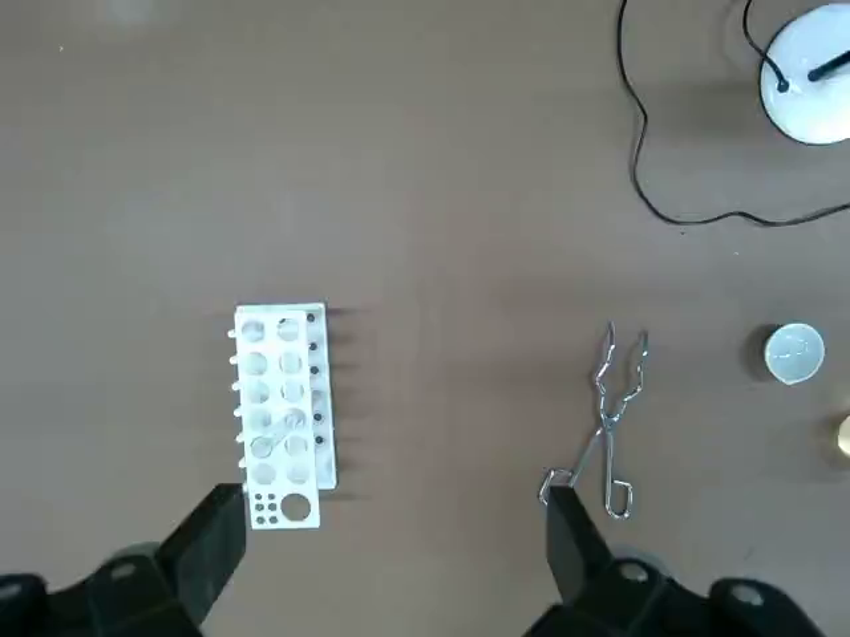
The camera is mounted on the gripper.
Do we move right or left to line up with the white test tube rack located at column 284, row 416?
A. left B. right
A. left

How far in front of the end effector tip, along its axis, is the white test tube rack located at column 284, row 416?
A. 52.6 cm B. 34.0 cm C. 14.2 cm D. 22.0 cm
B. 34.0 cm

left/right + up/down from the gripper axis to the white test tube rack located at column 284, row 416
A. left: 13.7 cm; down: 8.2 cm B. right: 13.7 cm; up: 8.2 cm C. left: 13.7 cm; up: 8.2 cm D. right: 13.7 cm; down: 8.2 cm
A. left: 13.7 cm; down: 8.2 cm

